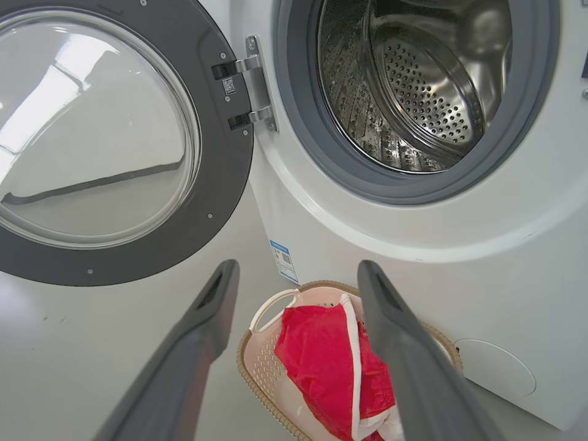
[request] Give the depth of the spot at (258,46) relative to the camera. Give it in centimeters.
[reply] 43.8
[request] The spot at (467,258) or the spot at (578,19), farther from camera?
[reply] spot at (467,258)
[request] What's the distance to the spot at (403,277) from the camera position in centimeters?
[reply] 44.4
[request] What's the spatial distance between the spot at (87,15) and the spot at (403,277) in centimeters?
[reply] 53.0
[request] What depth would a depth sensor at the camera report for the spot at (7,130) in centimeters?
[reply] 34.2
